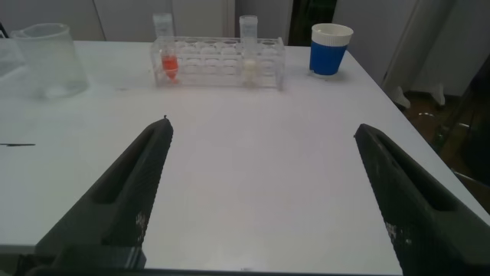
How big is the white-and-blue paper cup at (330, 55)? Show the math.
Actual span ≈ 10.2 cm
Edge pixels: (329, 75), (333, 23)
Span in the image = √((333 - 329)² + (75 - 23)²) = 52 px
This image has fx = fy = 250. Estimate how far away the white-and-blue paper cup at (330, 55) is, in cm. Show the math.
Distance from the camera = focal length × actual span / span in the image = 250 × 10.2 / 52 = 49.0 cm
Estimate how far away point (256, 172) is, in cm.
30.7
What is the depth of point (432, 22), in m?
1.44
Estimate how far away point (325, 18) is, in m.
2.58
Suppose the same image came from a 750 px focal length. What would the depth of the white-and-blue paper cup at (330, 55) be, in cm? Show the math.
Distance from the camera = focal length × actual span / span in the image = 750 × 10.2 / 52 = 147.1 cm
